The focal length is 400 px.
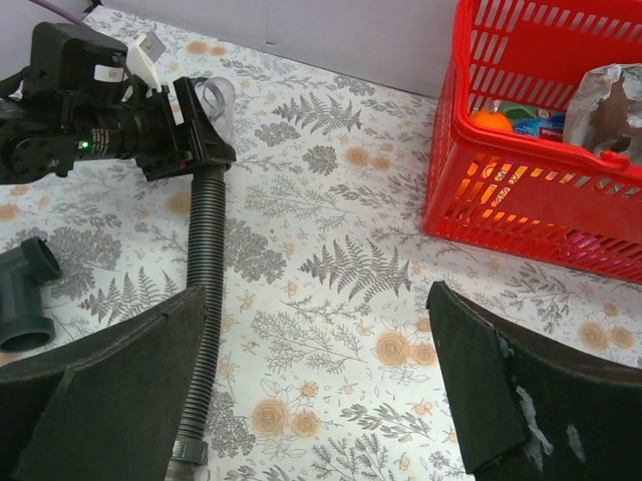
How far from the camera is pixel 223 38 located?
2.509 feet

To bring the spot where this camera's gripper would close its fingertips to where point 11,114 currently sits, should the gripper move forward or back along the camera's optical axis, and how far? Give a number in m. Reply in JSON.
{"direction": "forward", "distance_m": 0.157}

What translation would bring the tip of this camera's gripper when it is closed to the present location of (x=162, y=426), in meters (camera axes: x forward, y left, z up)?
(-0.041, 0.043, -0.031)

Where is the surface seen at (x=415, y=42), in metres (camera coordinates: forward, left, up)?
(0.668, -0.161, 0.346)

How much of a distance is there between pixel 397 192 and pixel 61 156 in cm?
44.4

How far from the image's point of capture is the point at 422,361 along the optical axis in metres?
0.50

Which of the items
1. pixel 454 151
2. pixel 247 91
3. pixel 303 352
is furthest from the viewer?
pixel 247 91

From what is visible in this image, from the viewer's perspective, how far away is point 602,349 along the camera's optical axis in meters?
0.52

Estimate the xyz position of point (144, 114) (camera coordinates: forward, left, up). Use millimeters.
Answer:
(422, 190, 140)

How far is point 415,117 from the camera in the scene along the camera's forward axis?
27.57 inches

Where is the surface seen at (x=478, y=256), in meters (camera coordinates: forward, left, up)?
(0.577, -0.231, -0.016)

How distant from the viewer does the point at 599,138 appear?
58.7 centimetres

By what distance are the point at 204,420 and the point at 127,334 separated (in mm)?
378

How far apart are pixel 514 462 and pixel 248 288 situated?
46.5 cm

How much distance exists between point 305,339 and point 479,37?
50.2 cm

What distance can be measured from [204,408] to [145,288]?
182 mm

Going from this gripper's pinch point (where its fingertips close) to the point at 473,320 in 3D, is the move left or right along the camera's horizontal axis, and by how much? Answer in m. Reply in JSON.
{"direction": "right", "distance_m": 0.042}

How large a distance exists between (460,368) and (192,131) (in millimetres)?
423

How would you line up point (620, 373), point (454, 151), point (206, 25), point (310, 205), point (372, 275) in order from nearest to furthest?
point (620, 373) < point (454, 151) < point (372, 275) < point (310, 205) < point (206, 25)

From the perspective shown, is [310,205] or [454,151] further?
[310,205]

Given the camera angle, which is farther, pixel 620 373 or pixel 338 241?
pixel 338 241

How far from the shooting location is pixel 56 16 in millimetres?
758

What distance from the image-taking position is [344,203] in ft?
1.98

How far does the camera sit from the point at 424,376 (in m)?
0.49

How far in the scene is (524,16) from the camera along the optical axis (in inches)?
21.24

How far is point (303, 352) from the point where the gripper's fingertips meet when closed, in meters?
0.36

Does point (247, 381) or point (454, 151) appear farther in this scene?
point (247, 381)
